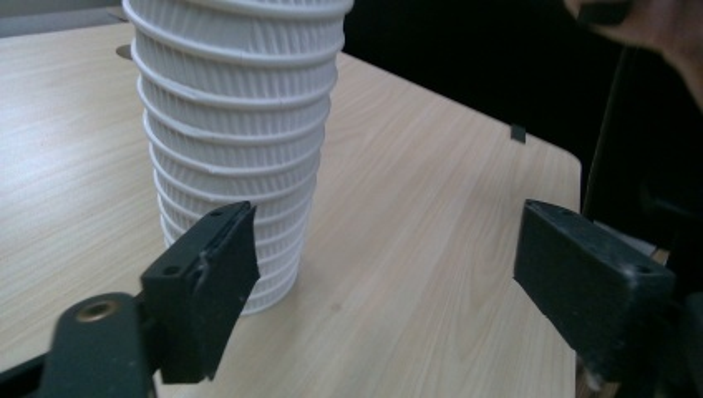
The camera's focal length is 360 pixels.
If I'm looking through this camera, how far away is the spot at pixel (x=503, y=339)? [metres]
0.239 metres
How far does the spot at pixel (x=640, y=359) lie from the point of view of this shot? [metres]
0.067 metres
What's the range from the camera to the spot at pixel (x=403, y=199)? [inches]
12.9 inches
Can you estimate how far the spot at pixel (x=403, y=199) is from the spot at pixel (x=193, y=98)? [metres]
0.234 metres
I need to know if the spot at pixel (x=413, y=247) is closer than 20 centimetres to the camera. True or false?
false
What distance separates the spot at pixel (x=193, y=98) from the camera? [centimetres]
11.9 centimetres
